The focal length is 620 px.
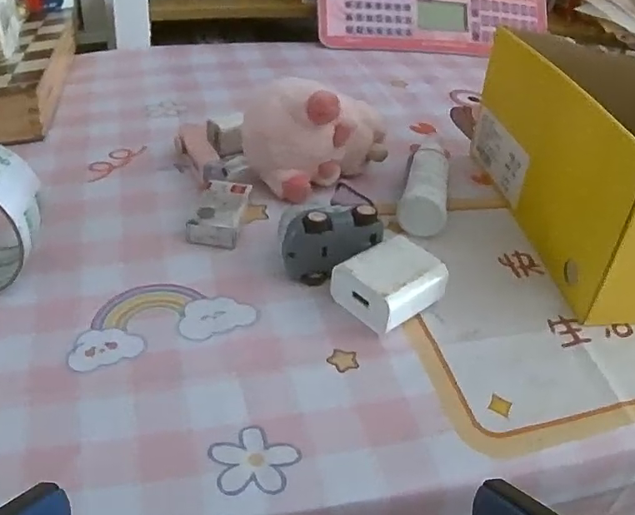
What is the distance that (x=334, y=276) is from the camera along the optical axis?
346 mm

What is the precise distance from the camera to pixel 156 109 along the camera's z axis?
21.54 inches

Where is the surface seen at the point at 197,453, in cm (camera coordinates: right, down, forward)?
(-5.4, 8.8, 26.5)

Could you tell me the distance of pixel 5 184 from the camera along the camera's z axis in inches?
12.03

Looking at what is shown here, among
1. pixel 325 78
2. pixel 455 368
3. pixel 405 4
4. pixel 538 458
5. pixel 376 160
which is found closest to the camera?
pixel 538 458

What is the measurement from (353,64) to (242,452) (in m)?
0.516

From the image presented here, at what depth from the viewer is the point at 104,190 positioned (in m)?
0.433

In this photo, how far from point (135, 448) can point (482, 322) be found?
0.674 feet

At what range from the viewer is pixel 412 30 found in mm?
730

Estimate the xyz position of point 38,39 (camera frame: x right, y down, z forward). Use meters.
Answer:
(-0.282, -0.235, 0.572)

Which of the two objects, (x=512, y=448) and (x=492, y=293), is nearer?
(x=512, y=448)

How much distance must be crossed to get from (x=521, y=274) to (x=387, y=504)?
0.195 metres

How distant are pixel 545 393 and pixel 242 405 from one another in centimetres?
16.1

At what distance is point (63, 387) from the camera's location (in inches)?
11.30

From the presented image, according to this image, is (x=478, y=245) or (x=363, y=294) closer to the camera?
(x=363, y=294)

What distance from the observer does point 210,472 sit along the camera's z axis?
0.847 feet

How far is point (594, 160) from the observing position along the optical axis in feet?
1.120

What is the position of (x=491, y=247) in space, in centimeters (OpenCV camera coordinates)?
(11.8, -0.9, 41.4)

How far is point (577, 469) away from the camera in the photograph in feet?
0.915

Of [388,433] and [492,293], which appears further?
[492,293]

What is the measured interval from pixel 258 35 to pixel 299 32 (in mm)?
52

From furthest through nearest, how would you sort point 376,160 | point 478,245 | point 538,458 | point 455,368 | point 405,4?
point 405,4, point 376,160, point 478,245, point 455,368, point 538,458

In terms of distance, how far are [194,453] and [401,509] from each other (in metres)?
0.097
